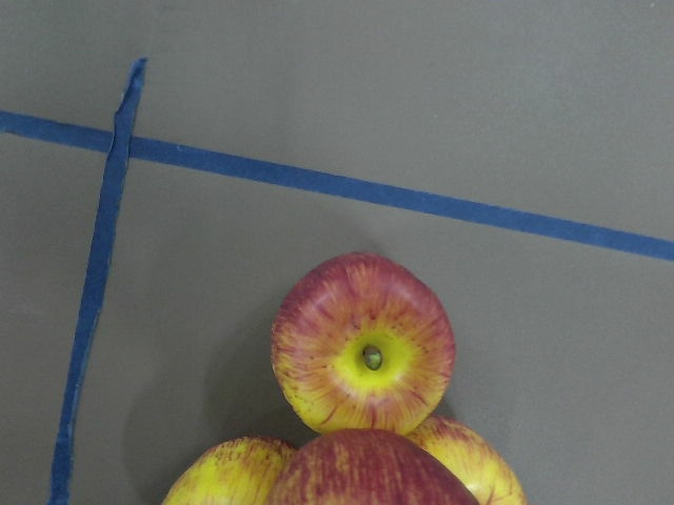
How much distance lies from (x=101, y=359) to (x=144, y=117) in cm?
10.4

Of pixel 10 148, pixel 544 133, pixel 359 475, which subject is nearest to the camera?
pixel 359 475

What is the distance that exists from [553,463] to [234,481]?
15.2 cm

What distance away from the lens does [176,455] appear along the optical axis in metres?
0.209

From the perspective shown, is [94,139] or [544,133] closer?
[94,139]

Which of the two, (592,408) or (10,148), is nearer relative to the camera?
(10,148)

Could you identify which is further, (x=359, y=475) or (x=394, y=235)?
(x=394, y=235)

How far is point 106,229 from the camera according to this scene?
0.205 meters

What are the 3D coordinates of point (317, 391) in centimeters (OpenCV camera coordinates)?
(-0.6, 4.4, 15.8)

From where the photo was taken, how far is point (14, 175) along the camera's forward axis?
201 millimetres

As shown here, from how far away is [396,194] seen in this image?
0.217 meters

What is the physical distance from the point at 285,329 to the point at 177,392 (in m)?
0.078

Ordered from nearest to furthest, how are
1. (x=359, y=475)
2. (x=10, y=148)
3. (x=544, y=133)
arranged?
1. (x=359, y=475)
2. (x=10, y=148)
3. (x=544, y=133)

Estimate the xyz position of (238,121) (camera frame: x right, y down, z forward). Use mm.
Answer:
(-42, -57, 209)

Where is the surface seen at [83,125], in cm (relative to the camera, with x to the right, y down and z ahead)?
(-10.5, -5.4, 20.2)

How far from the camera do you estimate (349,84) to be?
21.4 centimetres

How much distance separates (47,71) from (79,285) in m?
0.089

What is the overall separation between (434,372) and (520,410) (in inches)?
3.49

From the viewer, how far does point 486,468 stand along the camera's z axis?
0.581 ft

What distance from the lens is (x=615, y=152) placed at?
22.9cm

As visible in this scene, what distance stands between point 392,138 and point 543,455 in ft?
0.534

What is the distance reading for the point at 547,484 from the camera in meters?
0.229

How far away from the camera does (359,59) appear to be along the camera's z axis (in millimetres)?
214
